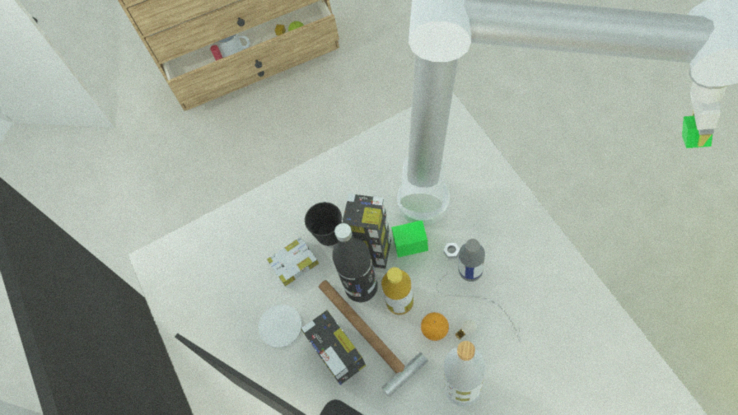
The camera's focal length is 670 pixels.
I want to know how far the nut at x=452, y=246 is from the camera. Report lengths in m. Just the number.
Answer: 1.54
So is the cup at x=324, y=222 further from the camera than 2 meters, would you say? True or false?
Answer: False.
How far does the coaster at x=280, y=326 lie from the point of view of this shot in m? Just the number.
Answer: 1.50
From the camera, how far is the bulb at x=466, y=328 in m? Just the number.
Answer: 1.43
